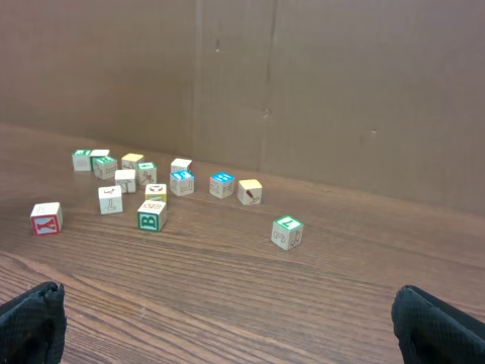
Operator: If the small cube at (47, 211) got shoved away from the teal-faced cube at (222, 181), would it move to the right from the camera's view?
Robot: no
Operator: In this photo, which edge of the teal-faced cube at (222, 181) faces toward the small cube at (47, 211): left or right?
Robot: left
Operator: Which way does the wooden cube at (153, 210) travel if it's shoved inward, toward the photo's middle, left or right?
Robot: right
